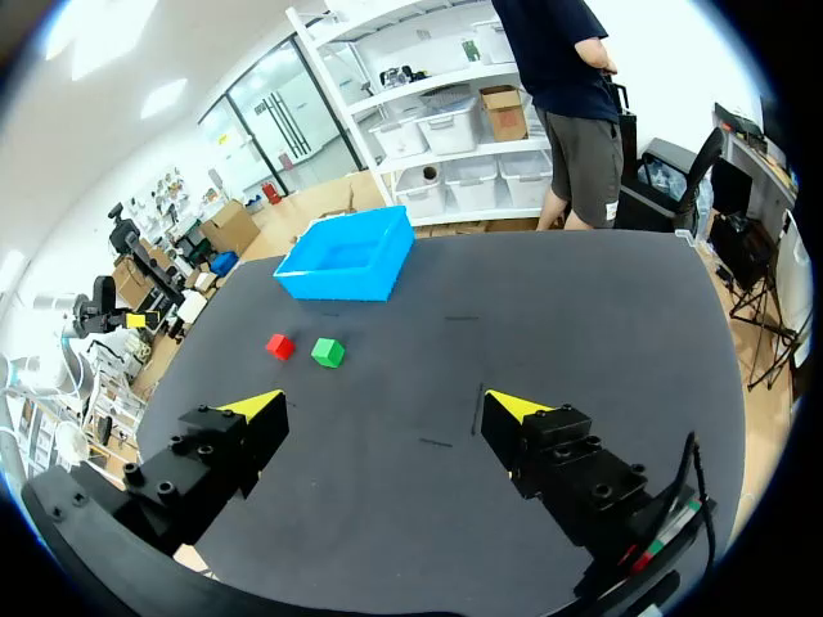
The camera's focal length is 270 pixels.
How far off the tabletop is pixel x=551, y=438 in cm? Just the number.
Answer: 19.2
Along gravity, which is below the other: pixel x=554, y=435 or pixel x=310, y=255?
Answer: pixel x=310, y=255
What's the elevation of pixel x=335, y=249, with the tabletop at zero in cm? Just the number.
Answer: 0.0
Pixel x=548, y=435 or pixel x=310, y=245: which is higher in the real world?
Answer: pixel x=548, y=435
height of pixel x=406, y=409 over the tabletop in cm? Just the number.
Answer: 0.0
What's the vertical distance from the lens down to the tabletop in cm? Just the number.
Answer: 27.7
